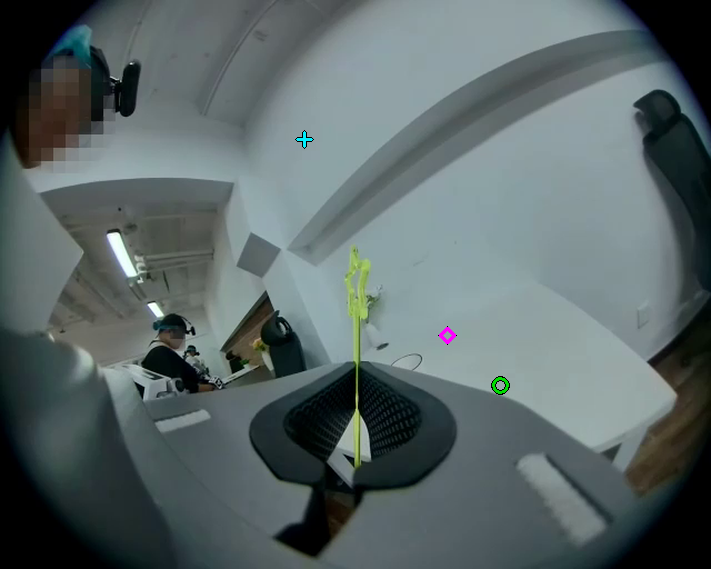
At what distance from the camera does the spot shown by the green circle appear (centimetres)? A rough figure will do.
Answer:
The camera is 23 centimetres from the spot shown by the green circle.
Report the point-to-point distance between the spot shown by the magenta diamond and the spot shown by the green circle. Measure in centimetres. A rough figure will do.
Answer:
About 33 centimetres, straight-line.
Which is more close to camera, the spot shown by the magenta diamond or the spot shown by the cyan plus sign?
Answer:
The spot shown by the magenta diamond is in front.
